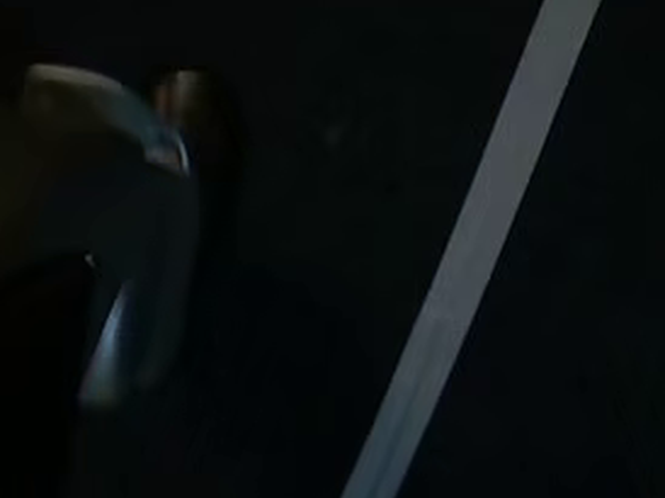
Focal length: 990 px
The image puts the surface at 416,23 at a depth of 55.9 centimetres.
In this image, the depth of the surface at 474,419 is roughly 60.6 centimetres.
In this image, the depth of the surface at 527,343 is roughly 59.9 centimetres.
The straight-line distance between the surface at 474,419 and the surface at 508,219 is 12.1 centimetres.
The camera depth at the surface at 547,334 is 59.9 centimetres.
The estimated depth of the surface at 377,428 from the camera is 60.3 centimetres.
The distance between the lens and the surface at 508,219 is 58.4 centimetres.
